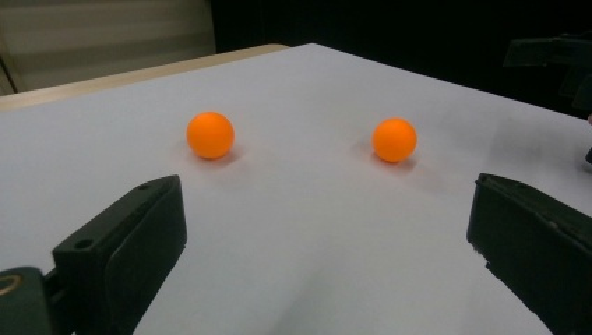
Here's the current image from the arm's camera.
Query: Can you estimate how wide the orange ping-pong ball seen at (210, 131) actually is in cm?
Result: To fit around the orange ping-pong ball seen at (210, 131), the fingers should spread 3.8 cm.
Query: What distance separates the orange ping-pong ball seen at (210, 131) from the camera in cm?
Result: Looking through the camera, the orange ping-pong ball seen at (210, 131) is about 24.8 cm away.
